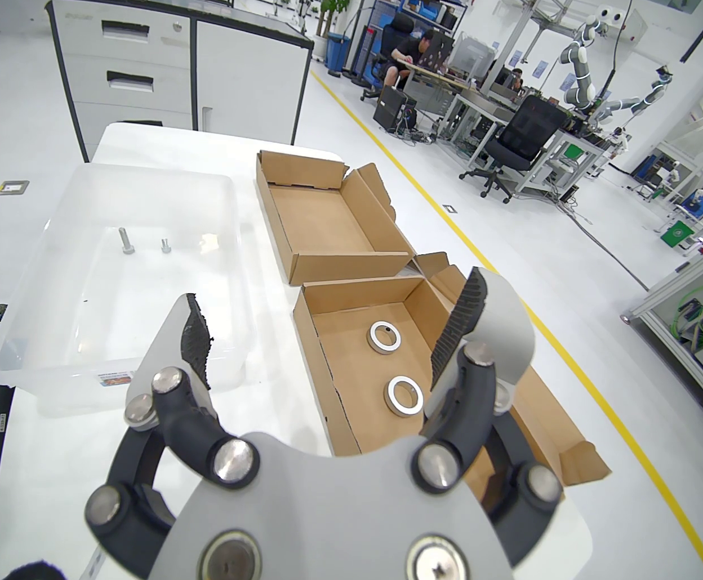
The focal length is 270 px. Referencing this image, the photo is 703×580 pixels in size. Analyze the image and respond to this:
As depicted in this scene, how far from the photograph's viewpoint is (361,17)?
4.001 m

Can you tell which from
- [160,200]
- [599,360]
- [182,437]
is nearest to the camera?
[182,437]

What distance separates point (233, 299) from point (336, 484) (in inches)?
14.34

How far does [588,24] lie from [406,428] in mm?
4598

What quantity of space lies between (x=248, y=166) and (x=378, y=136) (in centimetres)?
311.2

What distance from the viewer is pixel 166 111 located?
82.6 centimetres

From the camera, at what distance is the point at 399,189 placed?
247.5 cm

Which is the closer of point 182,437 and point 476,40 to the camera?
point 182,437

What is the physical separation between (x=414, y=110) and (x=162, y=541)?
4404 mm

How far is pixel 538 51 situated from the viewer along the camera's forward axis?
3.733 metres

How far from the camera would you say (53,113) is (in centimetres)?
161.6

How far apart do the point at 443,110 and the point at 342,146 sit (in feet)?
7.785

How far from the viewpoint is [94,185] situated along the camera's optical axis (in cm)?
34.1

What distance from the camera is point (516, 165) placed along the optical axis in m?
2.942

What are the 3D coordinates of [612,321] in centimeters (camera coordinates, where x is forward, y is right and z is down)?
(222.4, 216.4, 26.3)

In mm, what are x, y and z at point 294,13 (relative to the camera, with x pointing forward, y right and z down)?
(4344, -1018, -4915)

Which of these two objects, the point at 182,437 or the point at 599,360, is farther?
the point at 599,360

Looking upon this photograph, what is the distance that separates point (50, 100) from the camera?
170.6 centimetres

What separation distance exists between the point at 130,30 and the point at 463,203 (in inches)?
107.66

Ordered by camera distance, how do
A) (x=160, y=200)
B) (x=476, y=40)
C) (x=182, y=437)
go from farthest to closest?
(x=476, y=40) → (x=160, y=200) → (x=182, y=437)

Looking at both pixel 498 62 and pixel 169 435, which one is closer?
pixel 169 435

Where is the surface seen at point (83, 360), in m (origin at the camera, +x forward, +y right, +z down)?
(0.268, -0.287, 0.076)

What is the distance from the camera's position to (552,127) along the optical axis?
2.799 metres
